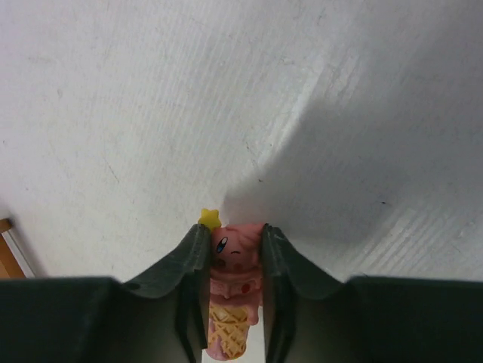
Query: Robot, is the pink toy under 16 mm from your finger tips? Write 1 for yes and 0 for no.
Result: 0
